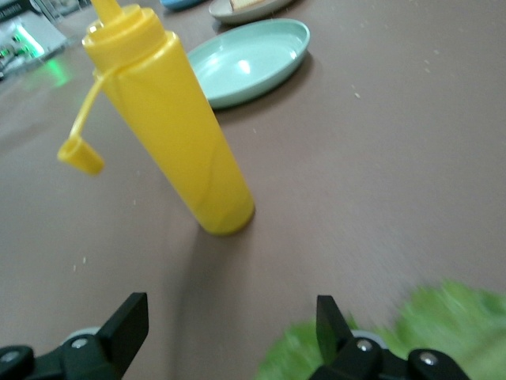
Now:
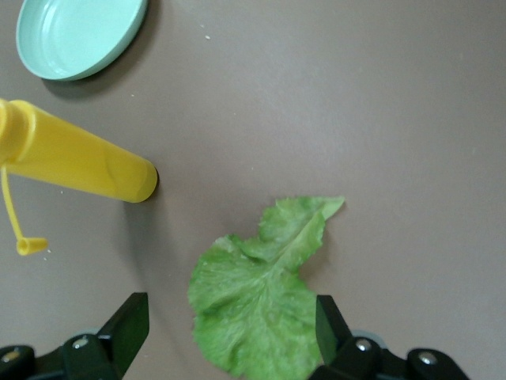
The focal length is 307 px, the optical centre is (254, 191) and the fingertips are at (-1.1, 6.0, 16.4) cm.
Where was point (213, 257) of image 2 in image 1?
[311, 339]
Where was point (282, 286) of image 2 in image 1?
out of view
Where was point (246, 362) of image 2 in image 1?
out of view
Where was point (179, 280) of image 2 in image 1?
[231, 362]
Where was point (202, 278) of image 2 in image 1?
[286, 365]
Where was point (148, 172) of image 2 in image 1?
[247, 197]
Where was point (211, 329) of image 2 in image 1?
out of view
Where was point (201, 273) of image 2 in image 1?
[285, 358]
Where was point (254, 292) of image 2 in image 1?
out of view
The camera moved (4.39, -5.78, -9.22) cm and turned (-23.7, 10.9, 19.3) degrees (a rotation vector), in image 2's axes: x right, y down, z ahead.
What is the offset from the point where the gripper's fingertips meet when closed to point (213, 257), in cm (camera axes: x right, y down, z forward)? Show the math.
Match in image 1: (311, 339)
Lens distortion: small
Without the rotation = (311, 339) rotated by (23.7, -10.9, -19.3) degrees = (270, 188)
Shift in y = 188 - 257 = -69 px
Pixels from centre = 188 - 191 = -3 px
Depth = (focal length × move down - pixels from centre × move ahead) / shift = (307 × (-5.78) - (-3) × (-9.22)) / (-69) = (-1774.46 - 27.66) / (-69) = -1802.12 / (-69) = 26.1 cm
Right of the camera = (x - centre x) × depth / focal length = (213 - 254) × 26.1 / 307 = -3.5 cm
Down from the camera = (y - centre y) × depth / focal length = (257 - 191) × 26.1 / 307 = 5.6 cm
From the fingertips = (right, down, depth) - fingertips = (-3.5, 5.6, 26.1) - (-1.1, 6.0, 16.4) = (-2.4, -0.4, 9.7) cm
Would the fingertips close on that exact spot? no
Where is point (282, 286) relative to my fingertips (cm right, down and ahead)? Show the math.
Match in image 1: out of view, so can't triangulate
Estimated depth ≈ 24.2 cm
Right of the camera = (x - centre x) × depth / focal length = (282 - 254) × 24.2 / 307 = 2.2 cm
Down from the camera = (y - centre y) × depth / focal length = (286 - 191) × 24.2 / 307 = 7.5 cm
From the fingertips = (right, down, depth) - fingertips = (2.2, 7.5, 24.2) - (-1.1, 6.0, 16.4) = (3.3, 1.5, 7.8) cm
Would the fingertips close on that exact spot? no
